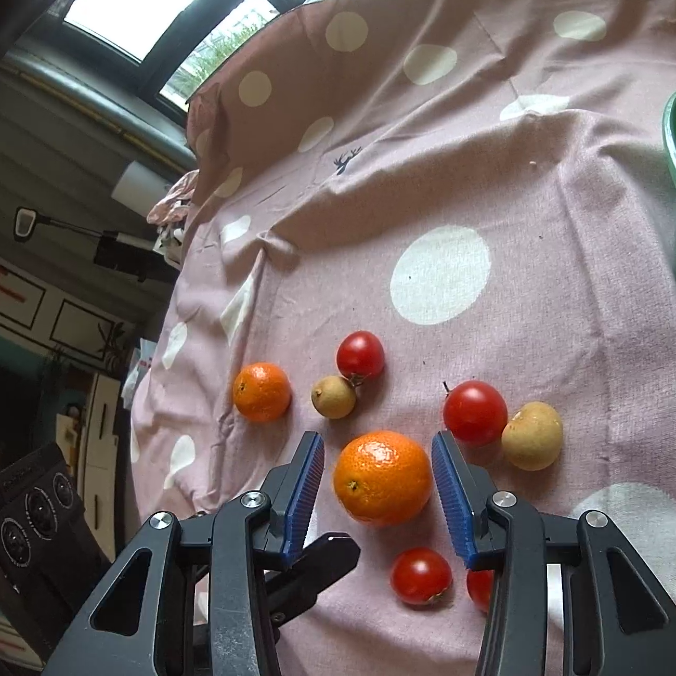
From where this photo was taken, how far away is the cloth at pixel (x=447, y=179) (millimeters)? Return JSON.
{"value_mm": 191}
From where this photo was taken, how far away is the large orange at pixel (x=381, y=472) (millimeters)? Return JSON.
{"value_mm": 124}
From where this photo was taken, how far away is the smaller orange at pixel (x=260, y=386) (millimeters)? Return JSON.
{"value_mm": 203}
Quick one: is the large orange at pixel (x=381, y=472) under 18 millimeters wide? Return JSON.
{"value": false}
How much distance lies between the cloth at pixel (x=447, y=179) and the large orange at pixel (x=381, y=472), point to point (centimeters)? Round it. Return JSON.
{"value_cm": 19}
